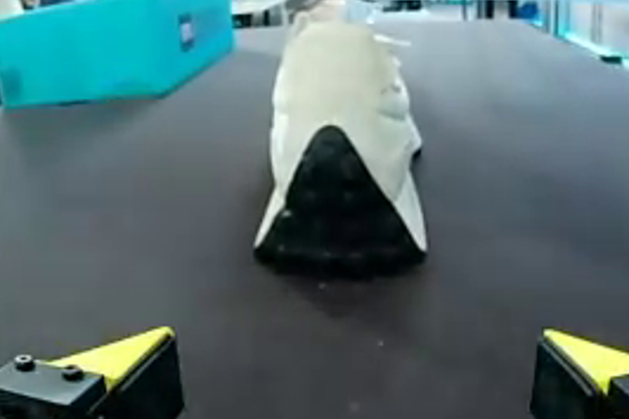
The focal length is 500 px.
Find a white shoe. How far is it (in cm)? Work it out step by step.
Position in the image: (346, 209)
Edge pixels: (338, 272), (366, 27)
Apparent span = √((366 - 338)² + (272 - 27)²) = 247 px
True span ≈ 12.2 cm
Distance from the camera = focal length × true span / apparent span = 500 × 12.2 / 247 = 24.7 cm
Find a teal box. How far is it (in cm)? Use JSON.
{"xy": [135, 43], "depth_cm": 59.7}
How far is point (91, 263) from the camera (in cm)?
26.2
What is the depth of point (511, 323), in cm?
21.0
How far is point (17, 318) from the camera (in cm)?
20.9
